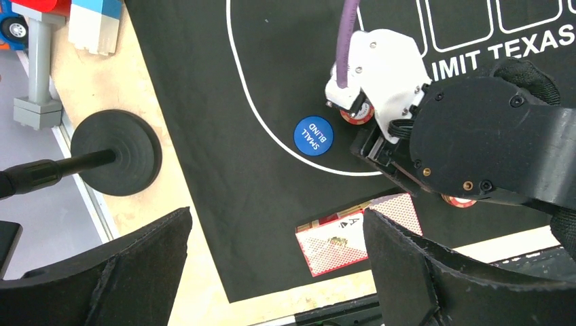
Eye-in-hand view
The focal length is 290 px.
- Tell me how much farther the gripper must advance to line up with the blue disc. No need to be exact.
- roughly 19cm
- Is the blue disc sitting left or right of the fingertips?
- right
